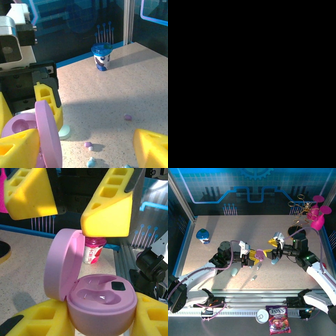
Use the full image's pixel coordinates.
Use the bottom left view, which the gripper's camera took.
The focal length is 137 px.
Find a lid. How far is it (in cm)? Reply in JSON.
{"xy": [62, 262], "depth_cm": 5.8}
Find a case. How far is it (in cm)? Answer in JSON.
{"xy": [100, 304], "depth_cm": 6.2}
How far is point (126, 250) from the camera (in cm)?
69.6
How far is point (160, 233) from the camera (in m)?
0.699
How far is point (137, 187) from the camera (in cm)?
9.0
